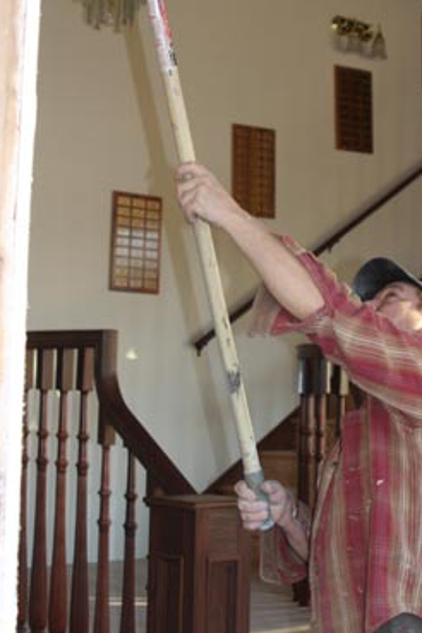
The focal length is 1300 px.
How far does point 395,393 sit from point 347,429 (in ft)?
0.95

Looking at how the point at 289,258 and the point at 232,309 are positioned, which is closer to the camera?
the point at 289,258

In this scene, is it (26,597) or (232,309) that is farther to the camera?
(232,309)

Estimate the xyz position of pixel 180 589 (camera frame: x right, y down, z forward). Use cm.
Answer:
(-8, 70, 338)

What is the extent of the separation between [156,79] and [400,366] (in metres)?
5.49

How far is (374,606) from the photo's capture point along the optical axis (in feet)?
6.92

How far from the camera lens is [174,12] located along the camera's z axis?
7341mm

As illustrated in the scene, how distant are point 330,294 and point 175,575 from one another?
1.56 metres

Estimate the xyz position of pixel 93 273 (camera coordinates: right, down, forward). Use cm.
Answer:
(-63, -23, 703)

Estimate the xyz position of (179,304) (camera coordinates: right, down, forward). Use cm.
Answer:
(-18, -7, 735)

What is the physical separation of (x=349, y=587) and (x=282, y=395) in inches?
220

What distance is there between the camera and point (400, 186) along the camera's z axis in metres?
8.44

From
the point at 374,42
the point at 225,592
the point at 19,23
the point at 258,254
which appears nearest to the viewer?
the point at 19,23

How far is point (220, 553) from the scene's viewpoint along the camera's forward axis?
340 centimetres

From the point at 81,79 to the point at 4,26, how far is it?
5498 mm

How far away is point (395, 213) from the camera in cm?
843

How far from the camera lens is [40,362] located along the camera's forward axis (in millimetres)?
4797

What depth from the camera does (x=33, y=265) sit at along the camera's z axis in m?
6.78

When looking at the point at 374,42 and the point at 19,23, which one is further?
the point at 374,42

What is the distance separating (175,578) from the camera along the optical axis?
340cm

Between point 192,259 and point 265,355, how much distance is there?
753 mm

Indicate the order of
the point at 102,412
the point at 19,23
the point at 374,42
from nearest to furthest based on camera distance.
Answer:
the point at 19,23 < the point at 102,412 < the point at 374,42

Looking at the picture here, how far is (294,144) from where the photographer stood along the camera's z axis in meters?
7.98
